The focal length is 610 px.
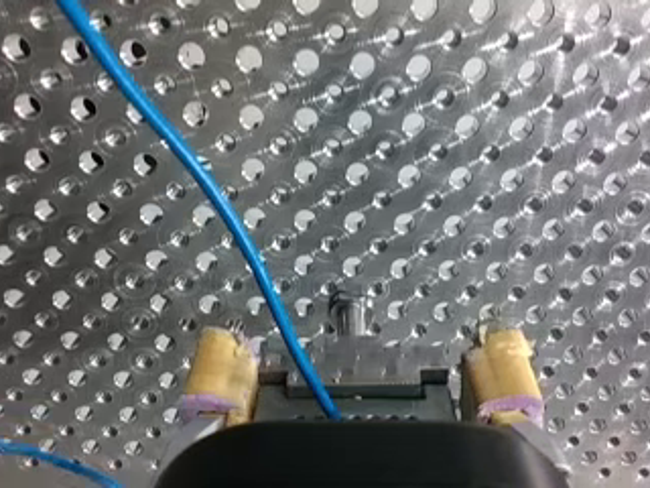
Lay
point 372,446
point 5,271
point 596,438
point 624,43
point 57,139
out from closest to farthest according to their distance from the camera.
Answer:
point 372,446 → point 624,43 → point 57,139 → point 5,271 → point 596,438

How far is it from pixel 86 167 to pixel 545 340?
0.201m

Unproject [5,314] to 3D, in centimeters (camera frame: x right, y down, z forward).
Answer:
(-13.4, 2.9, 26.3)

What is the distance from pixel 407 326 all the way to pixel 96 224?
0.435 feet

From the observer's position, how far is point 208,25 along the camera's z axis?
0.700 ft

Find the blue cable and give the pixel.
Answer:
(232, 218)

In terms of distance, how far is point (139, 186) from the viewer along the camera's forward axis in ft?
0.781

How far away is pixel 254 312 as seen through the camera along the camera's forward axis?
261mm

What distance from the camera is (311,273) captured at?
0.826 ft

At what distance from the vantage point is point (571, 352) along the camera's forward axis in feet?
0.871

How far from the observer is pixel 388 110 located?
22.3cm

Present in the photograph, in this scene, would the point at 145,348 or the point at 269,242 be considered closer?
the point at 269,242

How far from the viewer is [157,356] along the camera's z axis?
0.270 m

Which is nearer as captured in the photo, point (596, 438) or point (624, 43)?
point (624, 43)

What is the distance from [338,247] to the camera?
0.809 feet

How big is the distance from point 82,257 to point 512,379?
0.191m

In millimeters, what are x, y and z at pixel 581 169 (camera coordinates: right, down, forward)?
(98, -28, 230)

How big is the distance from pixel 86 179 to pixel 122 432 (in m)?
0.122
